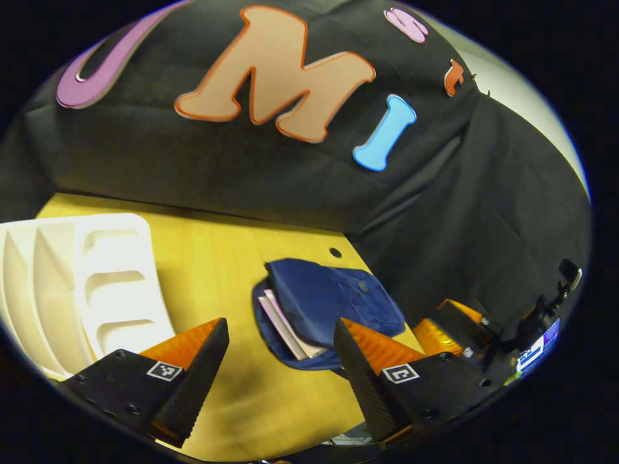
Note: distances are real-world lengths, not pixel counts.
A straight line from the spot at 429,274 to the spot at 269,206 would be 30.7 in long.
The depth at the spot at 429,274 is 32.2 in.
Depth-wise, of the spot at 269,206 and the spot at 447,236, the nearer is the spot at 269,206.
In camera coordinates, the spot at 451,242 has a depth of 30.0 in.
From the look of it, the spot at 248,256 is 19.7 in from the camera.
The spot at 360,246 appears at a camera distance of 36.9 in.
From the viewpoint of this photo, the spot at 424,249 is 31.2 in away.
The real-world distance between the spot at 447,236 and the spot at 451,242 is approximately 3.0 in.
